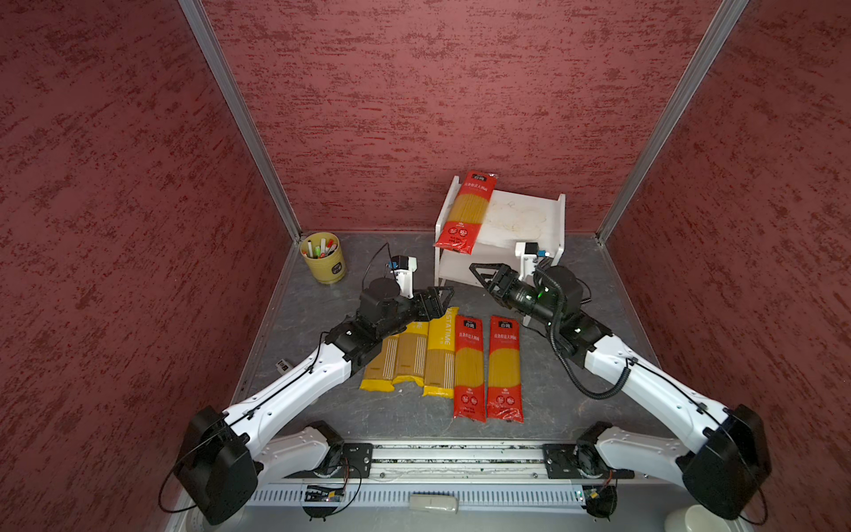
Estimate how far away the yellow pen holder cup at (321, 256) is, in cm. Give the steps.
Physical size: about 16.0 cm
Endpoints: (319, 231), (323, 281)
Size in the image = sqrt((323 - 319)^2 + (281 - 231)^2) = 50 px
Focal length: about 320 px
Distance = focal length * physical size / size in the image = 320 * 16.0 / 50 = 102.4 cm
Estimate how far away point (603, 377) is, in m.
0.54
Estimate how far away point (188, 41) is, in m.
0.73
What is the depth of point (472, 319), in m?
0.98
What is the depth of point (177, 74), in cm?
69.7
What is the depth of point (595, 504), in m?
0.71
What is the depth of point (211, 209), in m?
0.80
